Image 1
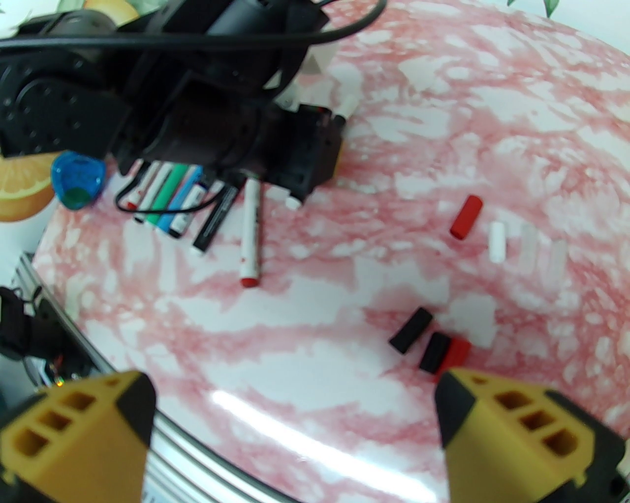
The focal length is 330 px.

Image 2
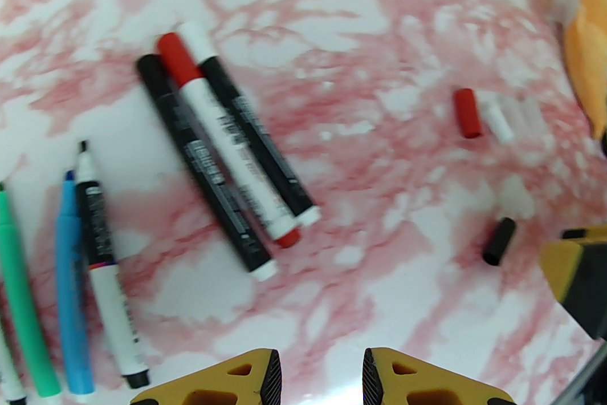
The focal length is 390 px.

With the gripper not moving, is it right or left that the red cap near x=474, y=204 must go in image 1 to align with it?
left
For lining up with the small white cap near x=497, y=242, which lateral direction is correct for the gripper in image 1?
right
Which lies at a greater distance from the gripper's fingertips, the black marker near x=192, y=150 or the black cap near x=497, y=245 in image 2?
black cap
